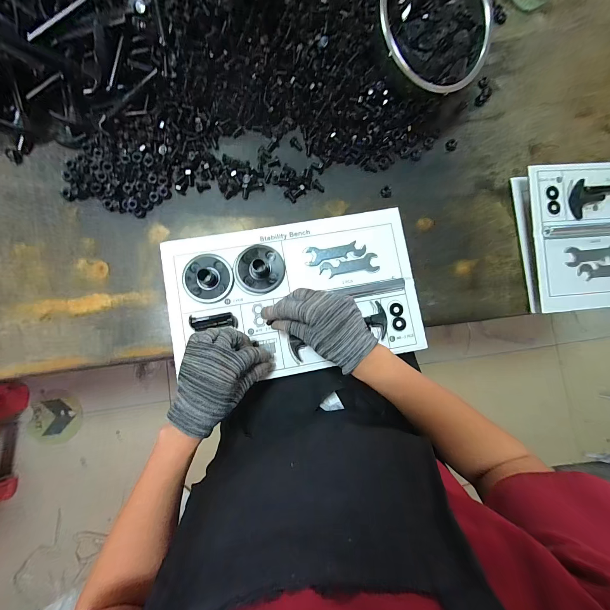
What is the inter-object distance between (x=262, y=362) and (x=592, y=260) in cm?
52.3

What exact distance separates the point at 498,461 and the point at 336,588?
0.247m

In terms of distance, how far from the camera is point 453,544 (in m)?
0.181

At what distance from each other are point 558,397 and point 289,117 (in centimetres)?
144.4

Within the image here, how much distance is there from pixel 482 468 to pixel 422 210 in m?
0.366

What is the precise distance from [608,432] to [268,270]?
1.660 meters

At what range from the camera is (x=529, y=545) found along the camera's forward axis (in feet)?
0.586

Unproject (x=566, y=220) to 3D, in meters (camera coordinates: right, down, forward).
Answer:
(0.397, -0.128, 0.426)

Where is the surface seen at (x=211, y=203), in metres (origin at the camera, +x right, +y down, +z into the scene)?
(-0.145, -0.158, 0.437)

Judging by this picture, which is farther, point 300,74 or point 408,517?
point 300,74

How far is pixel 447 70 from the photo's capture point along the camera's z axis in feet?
1.327

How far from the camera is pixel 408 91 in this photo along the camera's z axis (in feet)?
1.411

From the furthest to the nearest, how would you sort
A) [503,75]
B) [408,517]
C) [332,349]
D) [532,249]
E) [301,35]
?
[503,75]
[532,249]
[301,35]
[332,349]
[408,517]

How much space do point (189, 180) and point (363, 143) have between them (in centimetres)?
27.5

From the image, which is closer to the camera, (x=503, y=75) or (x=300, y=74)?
(x=300, y=74)

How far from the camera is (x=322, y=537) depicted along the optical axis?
7.85 inches

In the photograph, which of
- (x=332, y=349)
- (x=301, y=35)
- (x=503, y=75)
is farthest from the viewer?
(x=503, y=75)

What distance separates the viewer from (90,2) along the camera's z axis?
0.375 meters

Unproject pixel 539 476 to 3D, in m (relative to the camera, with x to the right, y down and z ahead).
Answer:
(0.209, 0.152, 0.250)

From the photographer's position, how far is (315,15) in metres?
0.378

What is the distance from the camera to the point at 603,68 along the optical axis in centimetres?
50.8

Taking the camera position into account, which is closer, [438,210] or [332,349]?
[332,349]

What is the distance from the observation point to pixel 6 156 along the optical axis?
419 millimetres
